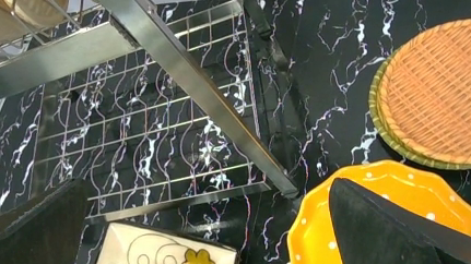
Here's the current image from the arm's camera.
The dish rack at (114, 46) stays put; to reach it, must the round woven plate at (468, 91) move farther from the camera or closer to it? closer
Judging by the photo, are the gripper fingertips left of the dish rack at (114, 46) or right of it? right
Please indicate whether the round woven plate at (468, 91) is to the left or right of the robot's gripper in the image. right
